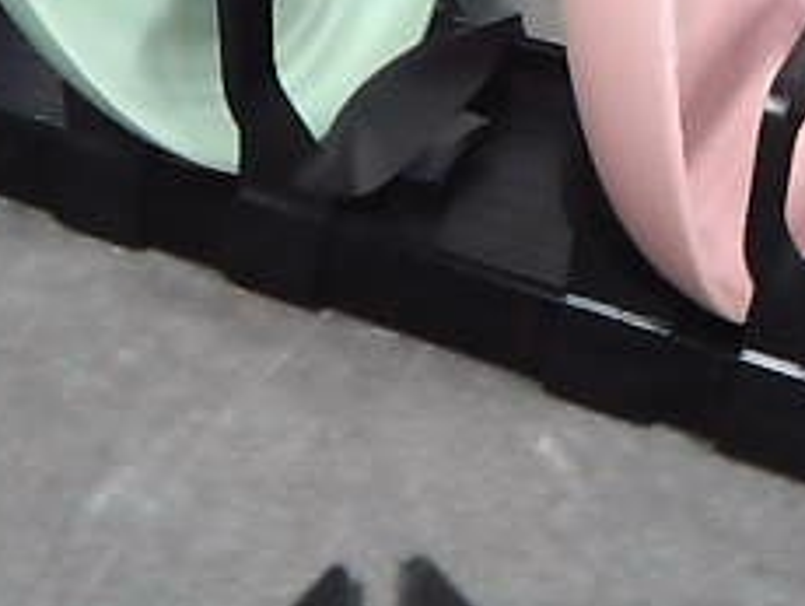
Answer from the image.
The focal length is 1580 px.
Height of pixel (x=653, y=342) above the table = 20 millimetres
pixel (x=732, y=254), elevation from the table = 44 millimetres
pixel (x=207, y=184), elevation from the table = 20 millimetres
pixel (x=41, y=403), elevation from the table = 0 millimetres
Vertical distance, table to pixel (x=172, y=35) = 41 millimetres
